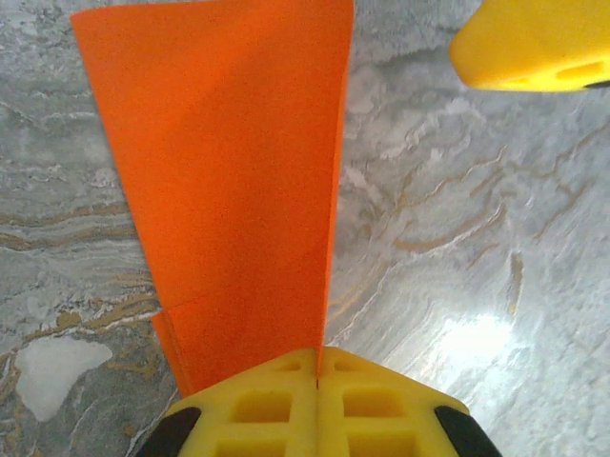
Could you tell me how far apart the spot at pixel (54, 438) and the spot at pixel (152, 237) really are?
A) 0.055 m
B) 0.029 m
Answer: A) 0.055 m
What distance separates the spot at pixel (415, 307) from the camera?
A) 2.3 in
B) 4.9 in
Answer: B) 4.9 in
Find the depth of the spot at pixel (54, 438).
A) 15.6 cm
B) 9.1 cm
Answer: B) 9.1 cm
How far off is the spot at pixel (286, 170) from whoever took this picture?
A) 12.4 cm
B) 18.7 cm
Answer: A) 12.4 cm
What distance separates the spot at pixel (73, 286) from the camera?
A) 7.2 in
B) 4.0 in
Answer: B) 4.0 in
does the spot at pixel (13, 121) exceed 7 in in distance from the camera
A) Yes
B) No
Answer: B) No
